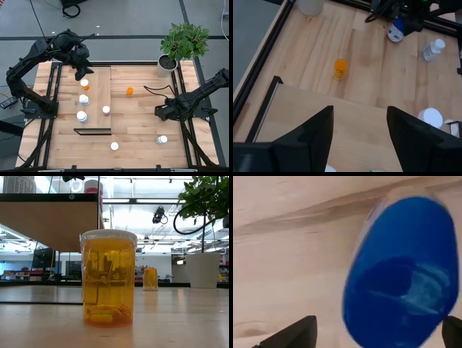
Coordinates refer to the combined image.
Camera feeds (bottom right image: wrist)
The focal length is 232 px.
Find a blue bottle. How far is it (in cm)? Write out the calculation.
Location: (401, 272)
Endpoints: (351, 260), (458, 284)
Apparent size = sqrt((458 - 351)^2 + (284 - 260)^2) = 110 px
Physical size: about 4.1 cm
Distance from the camera = focal length * physical size / apparent size = 232 * 4.1 / 110 = 8.6 cm
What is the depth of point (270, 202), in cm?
16.0
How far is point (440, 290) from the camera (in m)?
0.08
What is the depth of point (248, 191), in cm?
15.7
